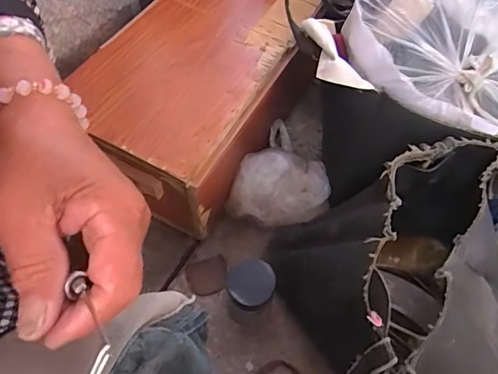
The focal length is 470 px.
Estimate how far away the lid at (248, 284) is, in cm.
60.0
